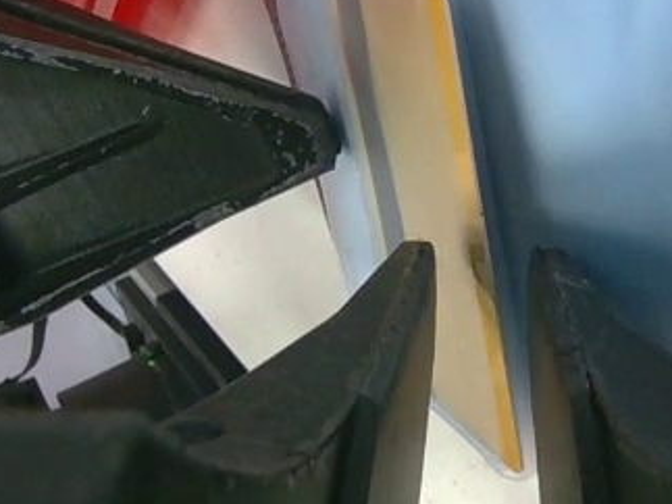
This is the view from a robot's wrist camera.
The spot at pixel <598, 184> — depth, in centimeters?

12.4 cm

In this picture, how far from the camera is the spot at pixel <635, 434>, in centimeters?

7.0 cm

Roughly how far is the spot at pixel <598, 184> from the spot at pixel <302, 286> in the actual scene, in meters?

0.184 m

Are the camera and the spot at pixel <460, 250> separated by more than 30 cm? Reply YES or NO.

NO

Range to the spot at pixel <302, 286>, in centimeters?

30.1 cm

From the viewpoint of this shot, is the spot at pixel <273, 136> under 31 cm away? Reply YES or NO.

YES

